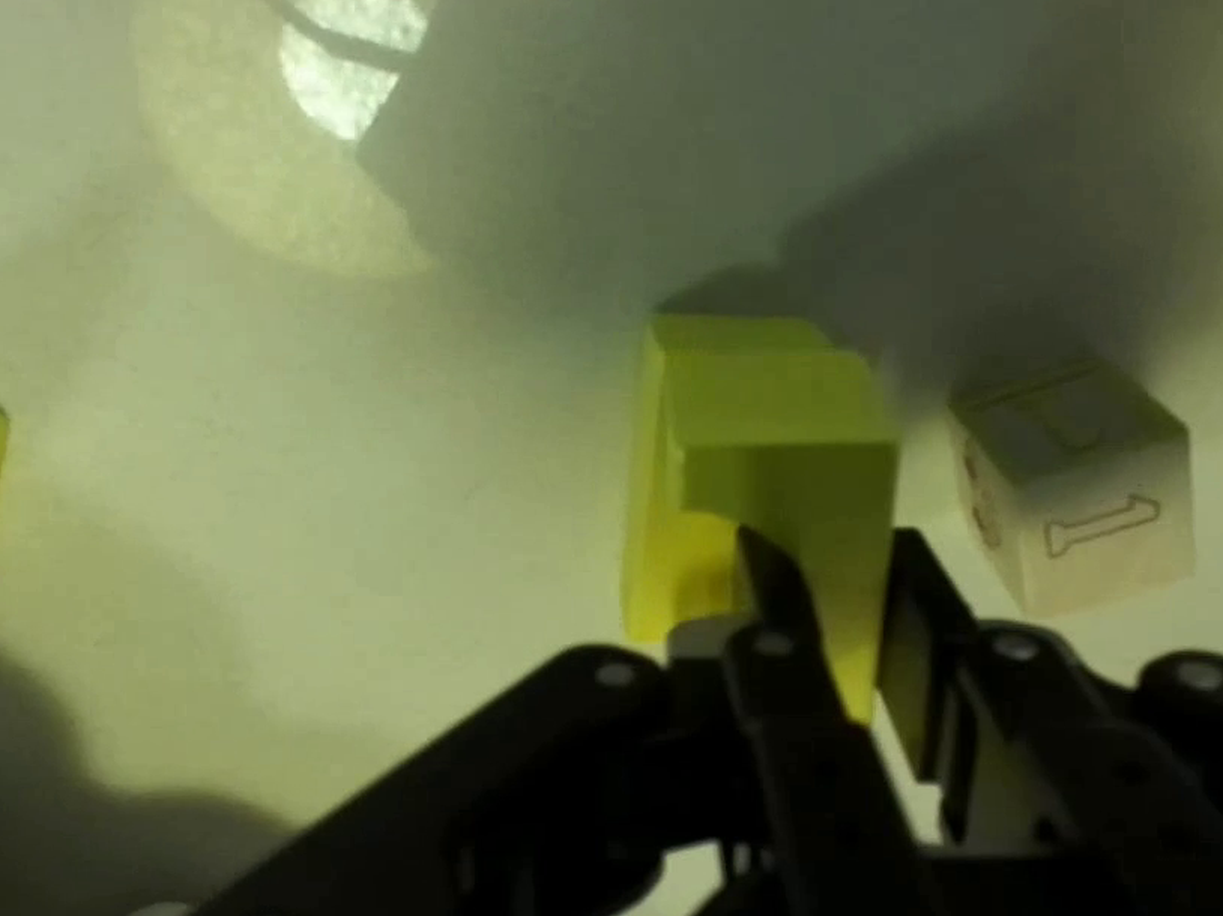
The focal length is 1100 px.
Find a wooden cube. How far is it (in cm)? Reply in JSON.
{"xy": [1070, 445], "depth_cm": 18.0}
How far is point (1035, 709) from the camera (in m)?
0.115
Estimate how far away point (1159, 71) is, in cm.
17.3
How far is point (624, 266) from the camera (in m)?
0.181
